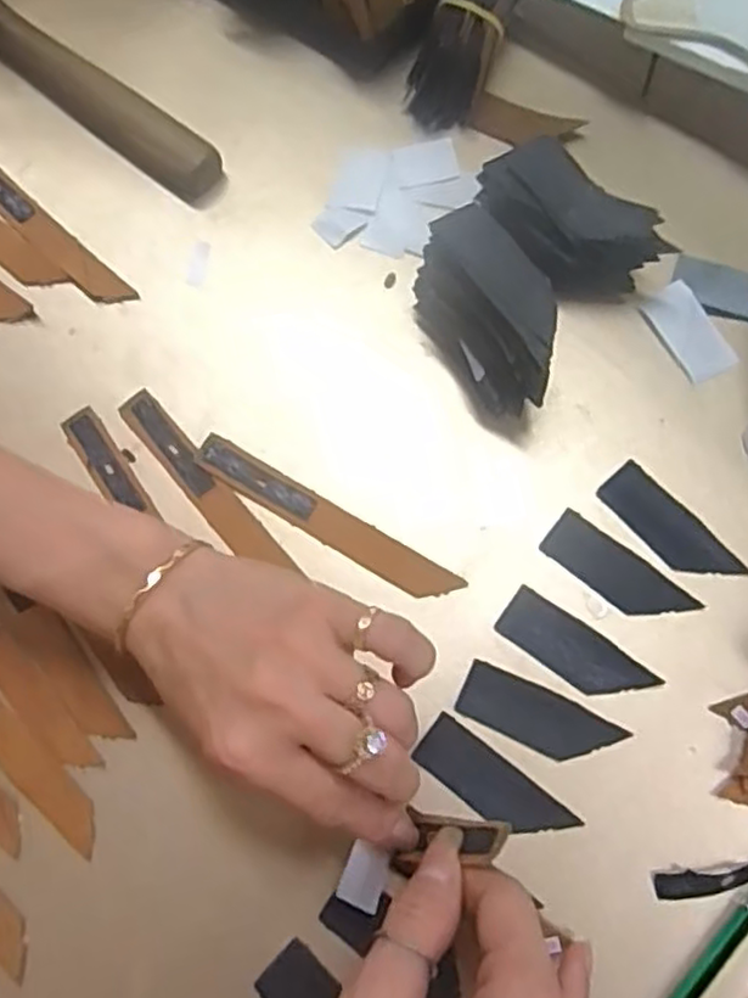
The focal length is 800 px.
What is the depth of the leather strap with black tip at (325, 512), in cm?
34.5
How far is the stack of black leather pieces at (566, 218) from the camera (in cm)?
35.8
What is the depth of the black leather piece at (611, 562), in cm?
33.5
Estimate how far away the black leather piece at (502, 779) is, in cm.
31.4
